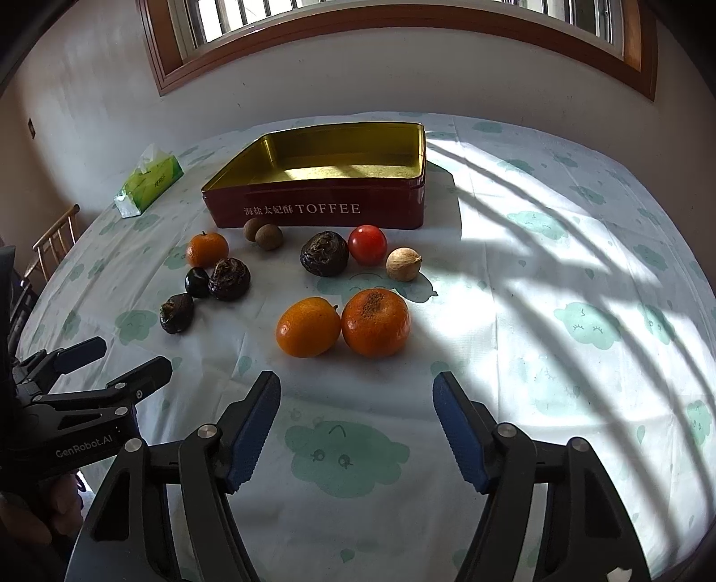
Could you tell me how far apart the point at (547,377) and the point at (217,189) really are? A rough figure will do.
Roughly 33 centimetres in a straight line.
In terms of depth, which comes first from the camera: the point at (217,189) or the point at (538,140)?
The point at (217,189), I think.
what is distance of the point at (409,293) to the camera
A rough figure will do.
Roughly 20 centimetres.
